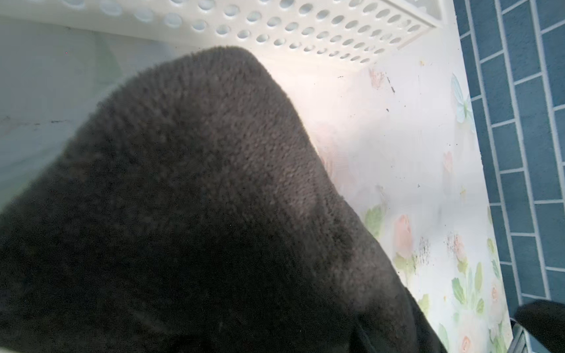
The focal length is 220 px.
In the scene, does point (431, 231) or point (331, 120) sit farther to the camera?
point (431, 231)

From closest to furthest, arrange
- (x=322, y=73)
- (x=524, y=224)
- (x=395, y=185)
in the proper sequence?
1. (x=322, y=73)
2. (x=395, y=185)
3. (x=524, y=224)

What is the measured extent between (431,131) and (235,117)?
14.36 inches

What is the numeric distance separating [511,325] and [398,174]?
50.8 cm

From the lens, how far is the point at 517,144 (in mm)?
442

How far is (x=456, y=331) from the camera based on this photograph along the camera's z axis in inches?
12.59

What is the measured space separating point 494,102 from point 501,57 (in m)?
0.078

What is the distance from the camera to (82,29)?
11.9 centimetres

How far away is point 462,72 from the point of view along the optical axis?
428 mm

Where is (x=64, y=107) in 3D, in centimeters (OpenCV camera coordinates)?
(-11.3, -3.4, 11.5)

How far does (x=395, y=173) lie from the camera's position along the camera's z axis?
0.894 feet

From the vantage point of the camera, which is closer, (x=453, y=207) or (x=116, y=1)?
(x=116, y=1)

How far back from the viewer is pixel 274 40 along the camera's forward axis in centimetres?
15.3

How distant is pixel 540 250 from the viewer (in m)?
0.445

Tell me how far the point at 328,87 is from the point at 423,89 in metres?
0.202

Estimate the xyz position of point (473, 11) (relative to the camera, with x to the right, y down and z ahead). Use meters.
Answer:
(0.378, -0.307, 0.457)

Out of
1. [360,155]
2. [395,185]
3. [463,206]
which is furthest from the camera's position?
[463,206]

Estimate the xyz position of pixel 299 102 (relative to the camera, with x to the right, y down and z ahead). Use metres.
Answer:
(0.015, -0.061, 0.198)

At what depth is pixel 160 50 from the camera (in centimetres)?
14.1

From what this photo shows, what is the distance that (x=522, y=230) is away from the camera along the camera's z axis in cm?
46.0

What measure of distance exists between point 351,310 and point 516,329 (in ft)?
2.207

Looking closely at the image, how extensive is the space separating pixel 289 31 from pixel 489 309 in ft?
1.809

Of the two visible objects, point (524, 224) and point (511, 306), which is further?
point (511, 306)
